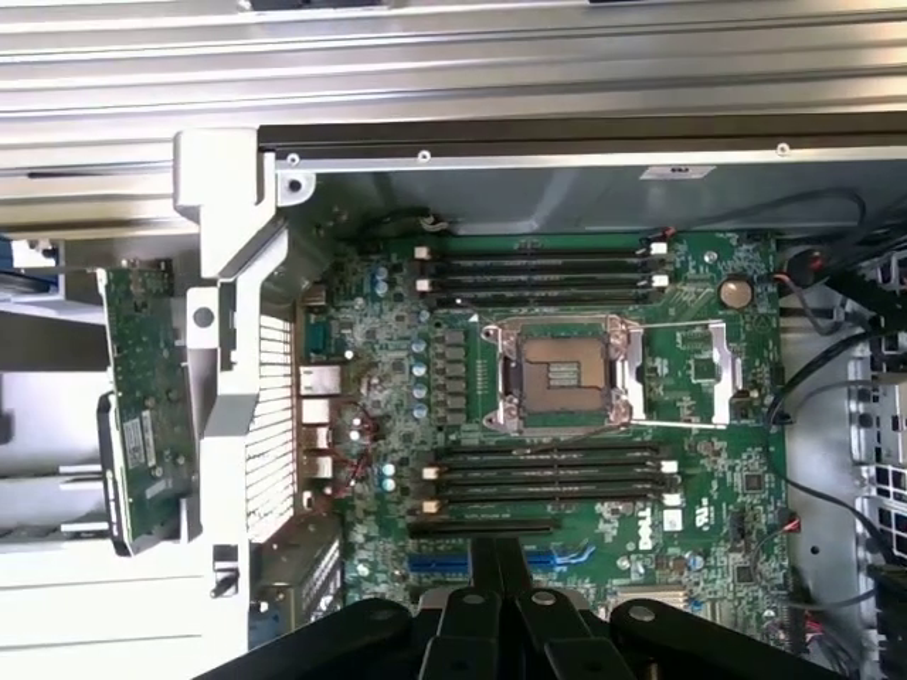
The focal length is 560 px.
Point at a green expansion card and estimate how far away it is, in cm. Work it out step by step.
Position in the image: (143, 417)
Edge pixels: (131, 268), (156, 542)
Size in pixels = √((156 - 131)² + (542 - 268)²) = 275 px
True size ≈ 15.6 cm
Distance = focal length · true size / size in pixels = 560 · 15.6 / 275 = 31.8 cm
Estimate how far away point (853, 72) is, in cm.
37.8
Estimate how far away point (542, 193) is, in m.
0.278
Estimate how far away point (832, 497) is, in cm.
36.5
